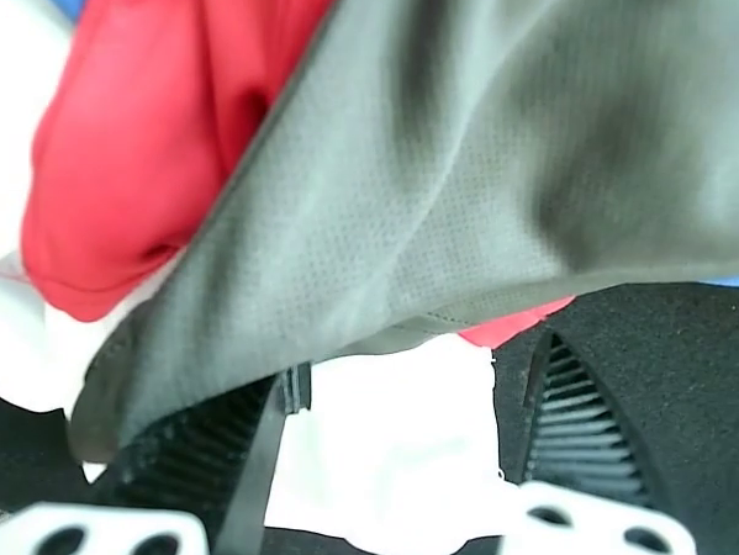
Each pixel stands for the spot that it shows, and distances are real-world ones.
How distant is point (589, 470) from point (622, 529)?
0.01 metres

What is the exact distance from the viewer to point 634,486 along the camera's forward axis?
3.35 inches

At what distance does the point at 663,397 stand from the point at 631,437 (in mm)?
129

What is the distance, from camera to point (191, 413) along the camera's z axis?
0.10m

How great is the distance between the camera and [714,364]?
0.20 meters

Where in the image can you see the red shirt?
(142, 137)

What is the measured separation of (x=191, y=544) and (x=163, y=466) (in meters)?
0.02

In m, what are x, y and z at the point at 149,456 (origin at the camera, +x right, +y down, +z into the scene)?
(-0.034, 0.028, 0.086)

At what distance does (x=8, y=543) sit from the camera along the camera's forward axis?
0.07 meters

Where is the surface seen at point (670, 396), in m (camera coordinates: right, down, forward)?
(0.108, 0.043, 0.203)

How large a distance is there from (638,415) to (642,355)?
2.5cm

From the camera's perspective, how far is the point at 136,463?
0.09 meters

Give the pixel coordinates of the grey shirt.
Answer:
(464, 162)

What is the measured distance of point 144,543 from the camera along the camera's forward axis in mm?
71

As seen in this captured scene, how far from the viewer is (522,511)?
0.08 meters

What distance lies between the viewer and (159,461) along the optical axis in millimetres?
86
